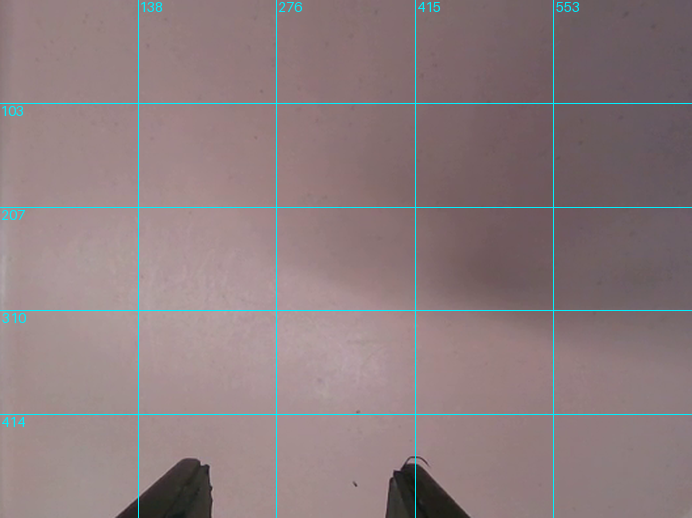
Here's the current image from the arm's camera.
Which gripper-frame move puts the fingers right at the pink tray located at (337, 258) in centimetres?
right 0.8 centimetres, up 2.8 centimetres, forward 5.0 centimetres
